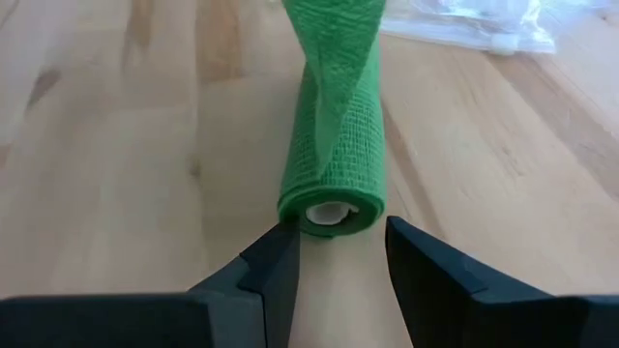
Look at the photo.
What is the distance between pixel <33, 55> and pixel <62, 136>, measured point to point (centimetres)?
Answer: 7.9 cm
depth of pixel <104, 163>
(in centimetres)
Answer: 14.1 cm
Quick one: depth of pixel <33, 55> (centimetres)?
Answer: 18.4 cm
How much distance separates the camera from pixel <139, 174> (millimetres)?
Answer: 138 mm
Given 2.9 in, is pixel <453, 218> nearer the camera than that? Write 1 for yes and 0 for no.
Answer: 0
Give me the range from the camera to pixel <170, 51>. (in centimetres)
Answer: 18.9 cm
